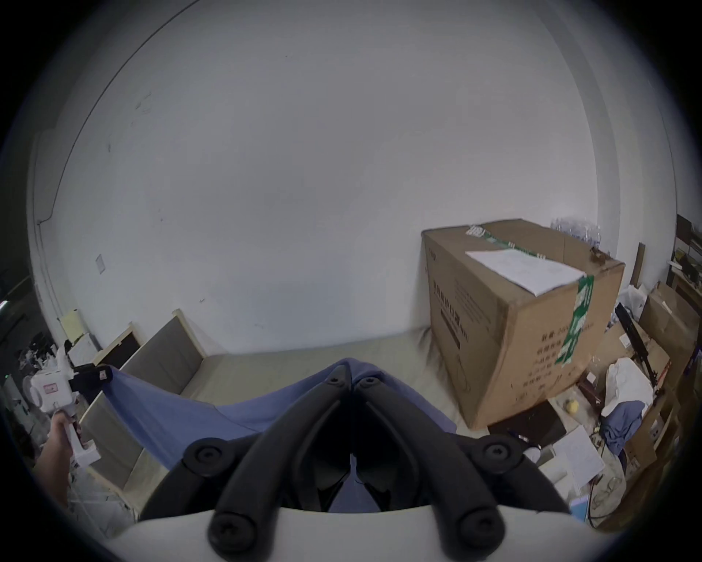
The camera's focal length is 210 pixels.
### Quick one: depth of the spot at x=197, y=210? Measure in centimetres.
83.4 cm

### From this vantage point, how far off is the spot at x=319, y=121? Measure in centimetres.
67.8 cm

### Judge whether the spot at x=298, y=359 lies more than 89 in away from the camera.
nope

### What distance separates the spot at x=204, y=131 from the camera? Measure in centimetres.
66.7 cm

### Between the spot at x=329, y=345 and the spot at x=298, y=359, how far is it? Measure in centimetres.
18.5 cm

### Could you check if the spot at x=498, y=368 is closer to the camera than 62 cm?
yep

